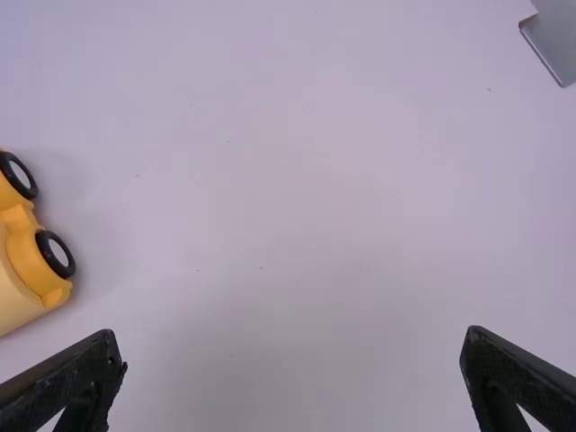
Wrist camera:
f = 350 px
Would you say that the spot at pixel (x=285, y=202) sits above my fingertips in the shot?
yes
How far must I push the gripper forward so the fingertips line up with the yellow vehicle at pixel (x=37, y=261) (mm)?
around 64 mm
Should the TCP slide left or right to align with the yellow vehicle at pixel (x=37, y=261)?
left
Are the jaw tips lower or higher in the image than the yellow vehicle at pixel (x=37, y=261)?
lower
